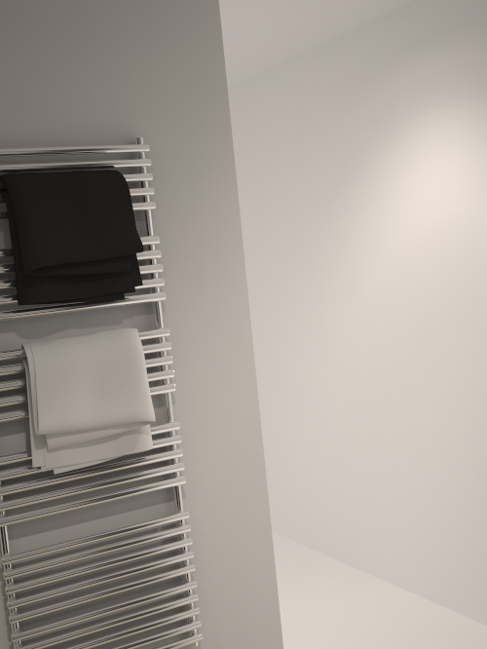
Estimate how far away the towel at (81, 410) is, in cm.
201.4
